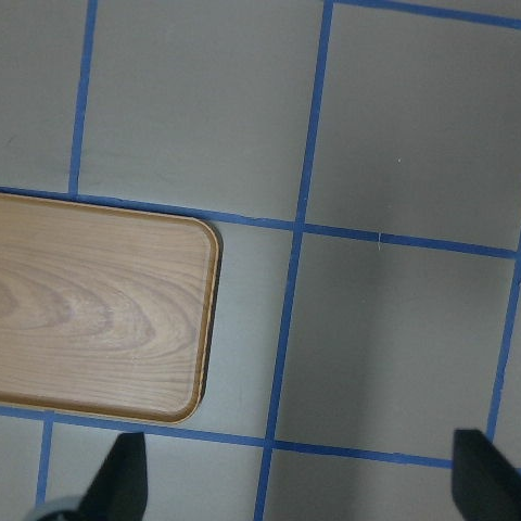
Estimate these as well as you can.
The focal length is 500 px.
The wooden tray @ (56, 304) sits 0.44 metres from the gripper's fingertips.
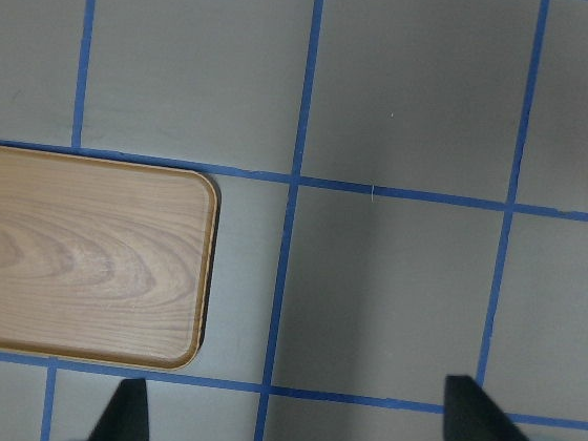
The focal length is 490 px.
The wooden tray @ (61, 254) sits 0.44 metres from the gripper's fingertips.
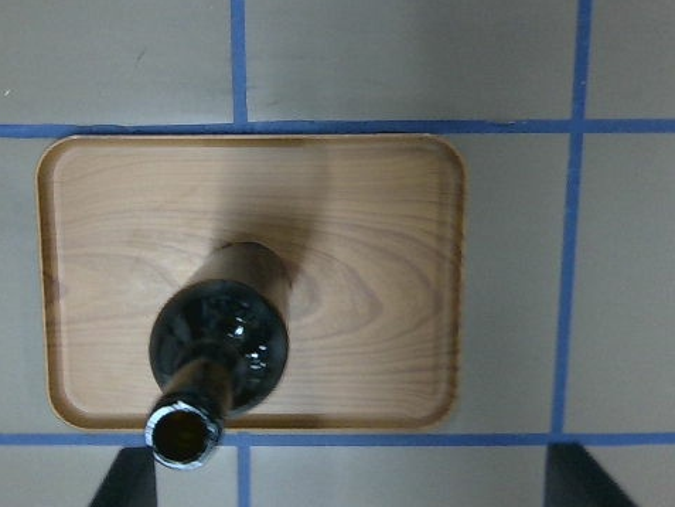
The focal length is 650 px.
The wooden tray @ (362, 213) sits 0.33 metres from the gripper's fingertips.
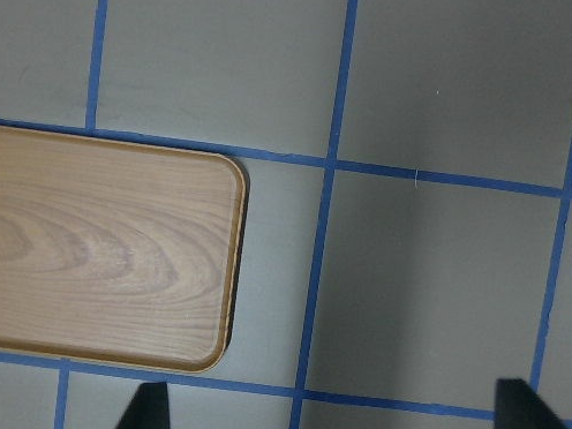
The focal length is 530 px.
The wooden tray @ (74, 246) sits 0.44 metres from the gripper's fingertips.
